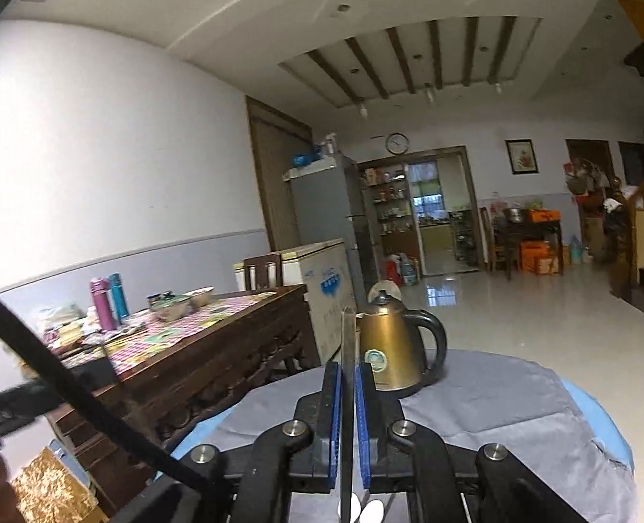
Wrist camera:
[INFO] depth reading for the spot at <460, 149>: 13.4 feet.
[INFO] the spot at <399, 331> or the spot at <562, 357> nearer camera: The spot at <399, 331>.
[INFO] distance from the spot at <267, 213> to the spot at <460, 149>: 10.6 feet.
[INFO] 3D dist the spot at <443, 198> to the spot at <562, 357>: 12.0 feet.
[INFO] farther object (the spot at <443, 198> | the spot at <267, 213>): The spot at <443, 198>.
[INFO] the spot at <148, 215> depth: 5.3 feet.
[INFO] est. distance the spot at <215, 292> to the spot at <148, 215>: 2.5 feet.
